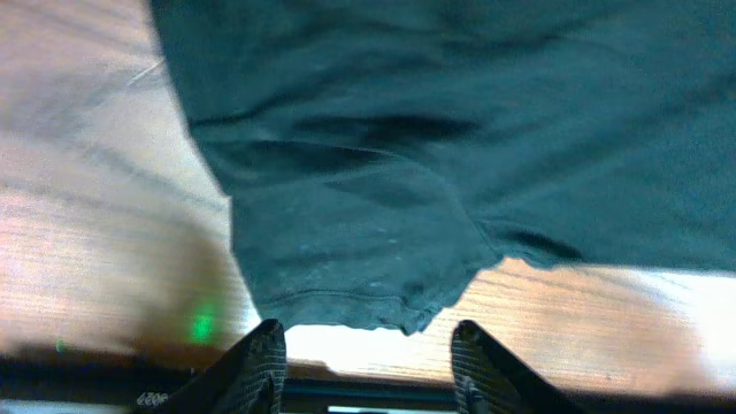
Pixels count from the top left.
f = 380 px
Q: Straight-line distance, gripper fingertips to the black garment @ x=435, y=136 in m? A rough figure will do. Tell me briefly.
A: 0.11 m, roughly.
